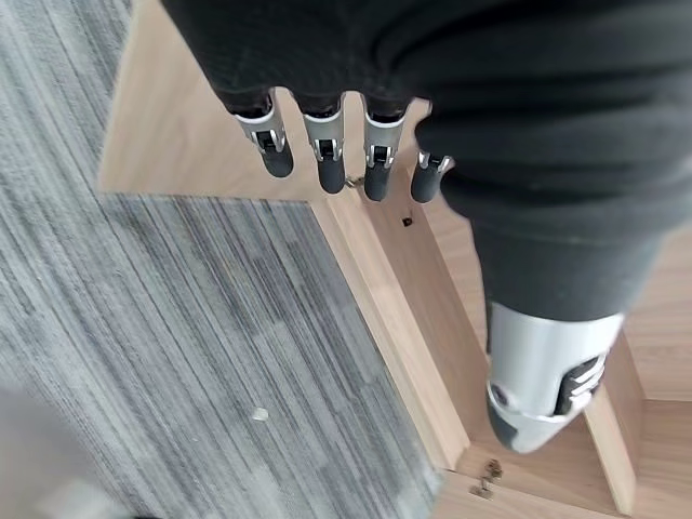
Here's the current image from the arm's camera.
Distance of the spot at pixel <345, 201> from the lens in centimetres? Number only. 82.7
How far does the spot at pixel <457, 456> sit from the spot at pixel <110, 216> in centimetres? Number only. 97.7
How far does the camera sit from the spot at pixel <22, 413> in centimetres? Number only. 45.3
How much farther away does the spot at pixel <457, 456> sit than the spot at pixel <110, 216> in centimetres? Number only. 35.9
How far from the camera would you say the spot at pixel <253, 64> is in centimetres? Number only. 7.3
